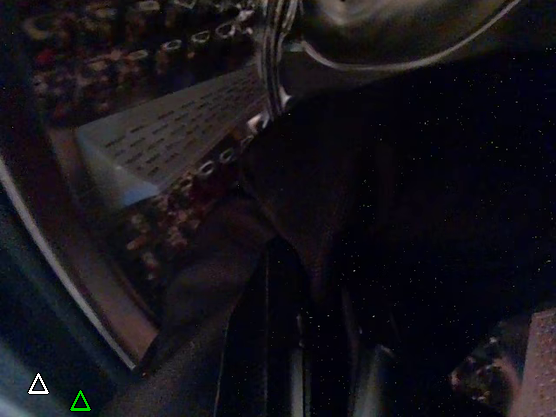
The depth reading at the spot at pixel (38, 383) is 0.171 m.
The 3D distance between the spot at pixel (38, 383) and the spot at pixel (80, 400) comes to 0.025 m.
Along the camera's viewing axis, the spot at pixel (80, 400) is 0.185 m out.
